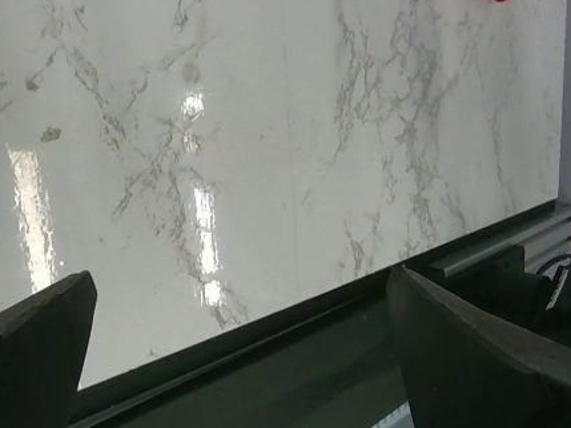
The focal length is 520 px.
### How far back from the lens is the surface at (155,302)? Measure in millimetres. Just the number.
306

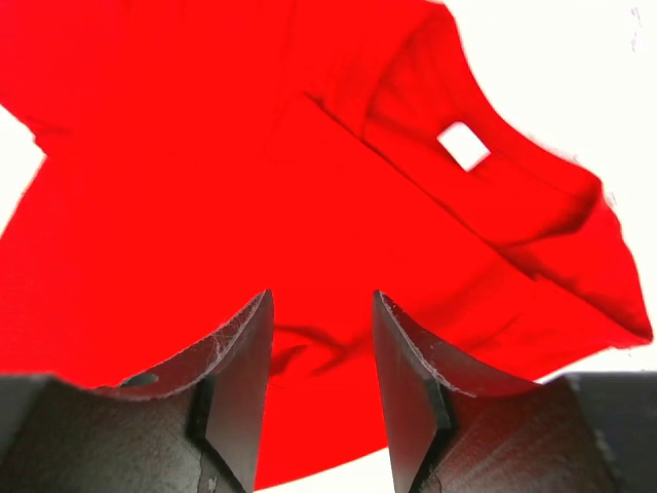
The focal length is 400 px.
### How far back from the lens is the surface at (37,118)? Measure in millimetres. Just the number.
330

